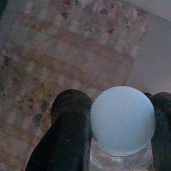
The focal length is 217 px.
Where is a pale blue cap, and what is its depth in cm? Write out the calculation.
Position in the image: (122, 120)
Opposite edges: (122, 86), (122, 155)
Size in pixels = 155 - 86 = 69 px
True size ~ 2.9 cm
Depth = focal length * true size / size in pixels = 217 * 2.9 / 69 = 9.1 cm
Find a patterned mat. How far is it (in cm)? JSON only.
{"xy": [55, 71], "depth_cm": 70.3}
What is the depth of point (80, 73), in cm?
69.8
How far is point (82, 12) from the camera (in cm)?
68.4
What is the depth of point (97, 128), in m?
0.09
